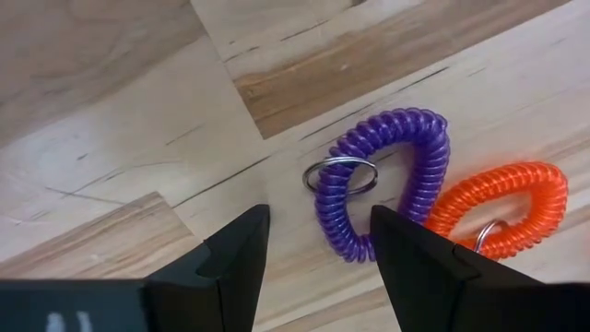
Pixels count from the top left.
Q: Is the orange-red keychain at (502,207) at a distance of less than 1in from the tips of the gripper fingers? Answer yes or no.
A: no
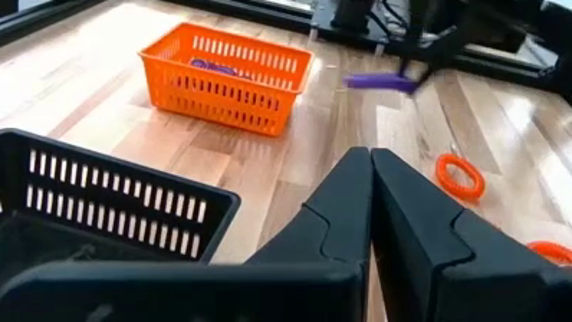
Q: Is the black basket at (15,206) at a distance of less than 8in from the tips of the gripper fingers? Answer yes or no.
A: no
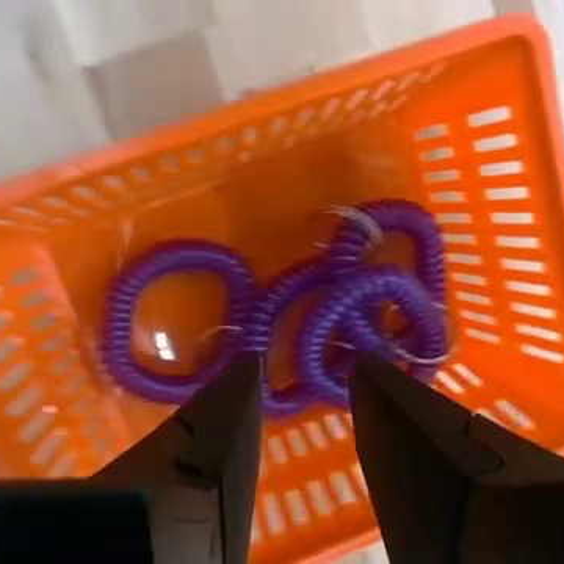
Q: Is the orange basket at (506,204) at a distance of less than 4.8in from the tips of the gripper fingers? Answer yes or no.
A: yes
